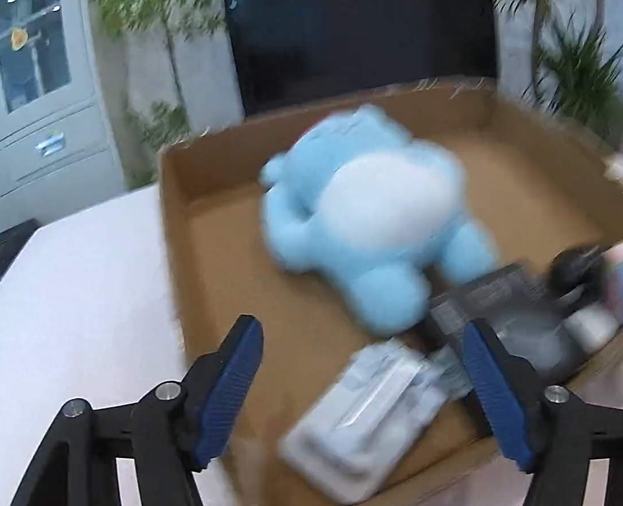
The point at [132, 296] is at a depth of 0.42 m.
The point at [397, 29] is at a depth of 1.11 m.
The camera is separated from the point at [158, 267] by 0.46 m.
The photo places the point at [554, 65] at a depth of 1.12 m.
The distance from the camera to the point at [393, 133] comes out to 0.28 m.
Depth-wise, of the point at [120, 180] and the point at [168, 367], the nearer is the point at [168, 367].
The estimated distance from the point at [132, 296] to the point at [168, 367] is 0.15 m.
